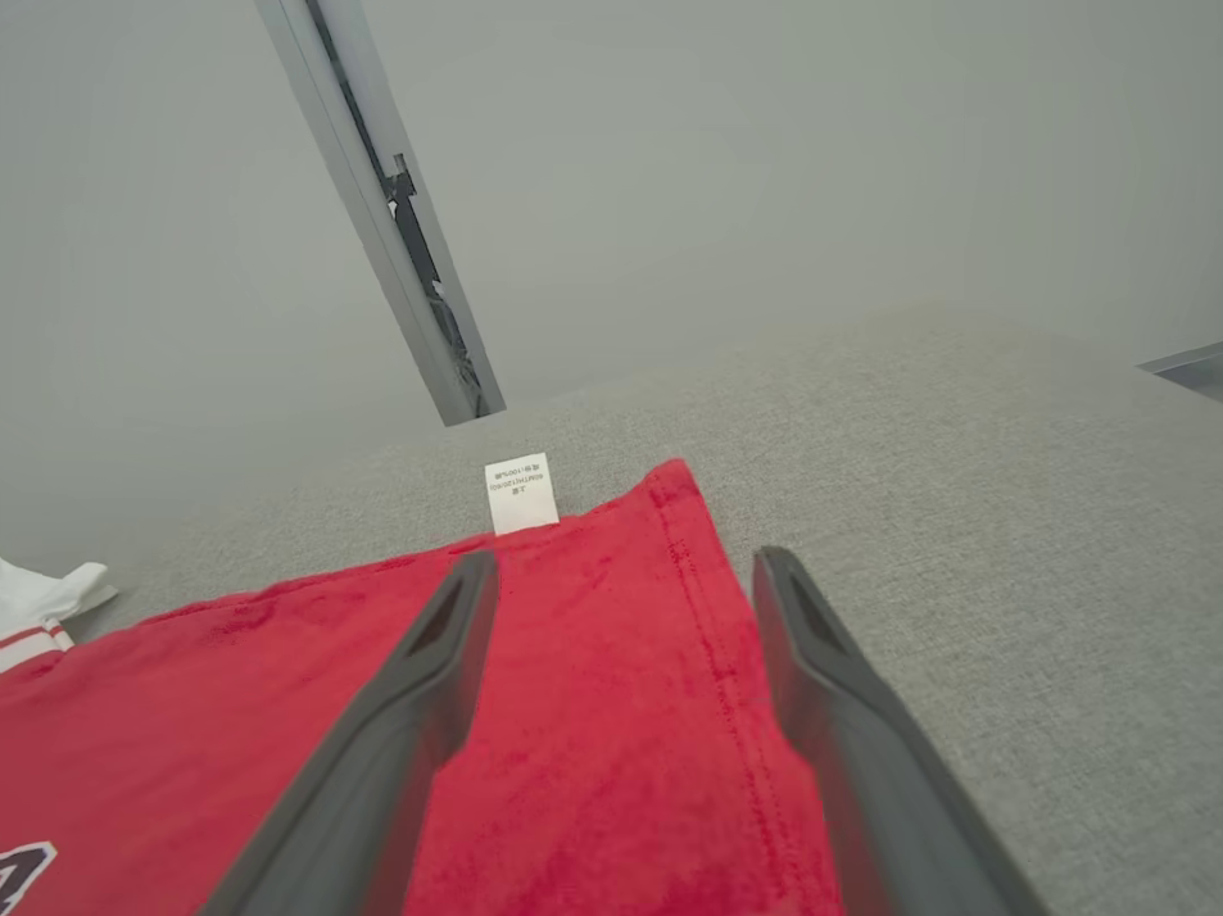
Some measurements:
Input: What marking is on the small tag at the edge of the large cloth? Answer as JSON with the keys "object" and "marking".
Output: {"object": "tag", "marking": "upside-down printed text"}
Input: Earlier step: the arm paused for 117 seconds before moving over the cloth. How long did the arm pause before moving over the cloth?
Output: 117 seconds
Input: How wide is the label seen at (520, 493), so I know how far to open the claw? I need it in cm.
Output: 2.5
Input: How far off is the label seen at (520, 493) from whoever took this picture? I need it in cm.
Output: 24.5
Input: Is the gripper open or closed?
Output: The gripper is open.
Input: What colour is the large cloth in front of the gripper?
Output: The cloth is red.
